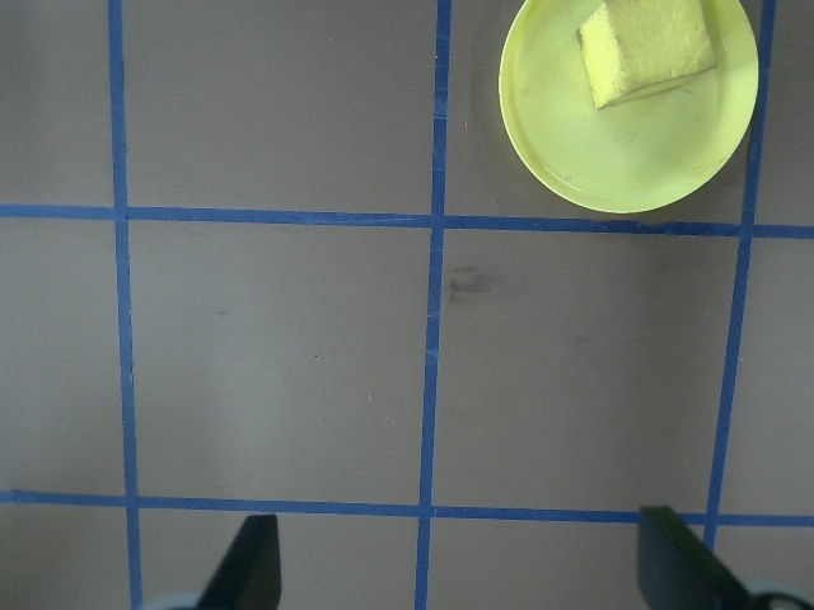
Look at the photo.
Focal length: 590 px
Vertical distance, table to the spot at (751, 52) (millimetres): 16
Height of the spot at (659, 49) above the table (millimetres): 62
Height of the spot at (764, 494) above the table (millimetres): 0
